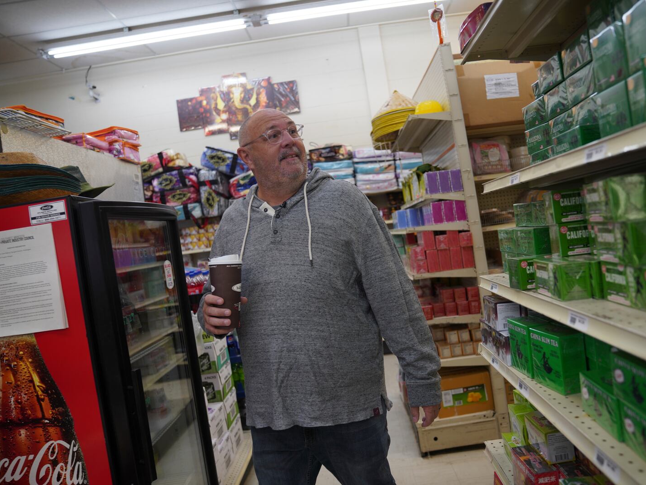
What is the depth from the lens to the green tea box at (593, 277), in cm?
132.9
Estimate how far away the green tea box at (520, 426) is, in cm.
206.2
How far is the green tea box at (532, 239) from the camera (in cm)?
164.9
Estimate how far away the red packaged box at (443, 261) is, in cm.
330.1
